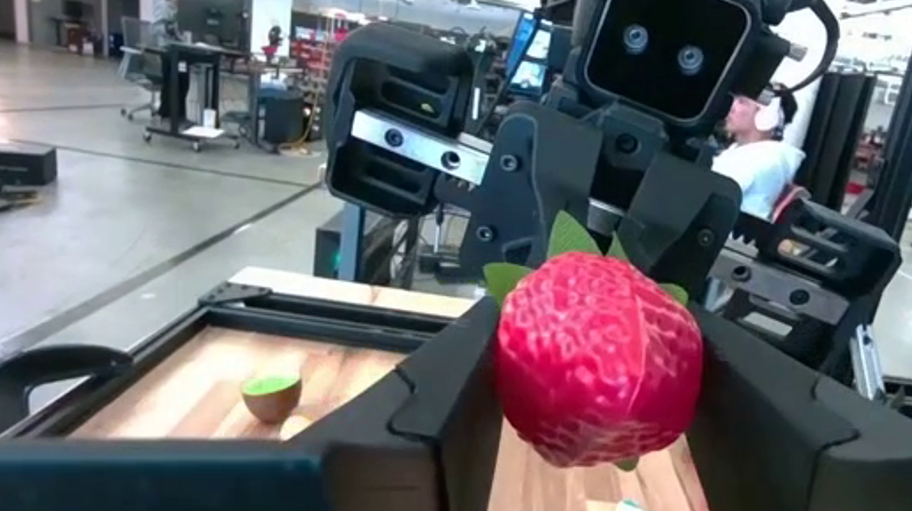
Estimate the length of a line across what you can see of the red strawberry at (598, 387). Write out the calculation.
True span: about 3.2 cm
Opposite edges: (598, 254), (598, 464)
Apparent span = 464 - 254 = 210 px
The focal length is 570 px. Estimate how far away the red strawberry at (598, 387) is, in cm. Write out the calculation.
Distance from the camera = focal length * true span / apparent span = 570 * 3.2 / 210 = 8.7 cm
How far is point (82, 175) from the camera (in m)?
4.05
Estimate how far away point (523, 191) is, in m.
0.17
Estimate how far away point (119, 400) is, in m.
0.49
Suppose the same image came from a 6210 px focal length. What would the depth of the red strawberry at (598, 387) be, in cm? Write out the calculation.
Distance from the camera = focal length * true span / apparent span = 6210 * 3.2 / 210 = 94.6 cm
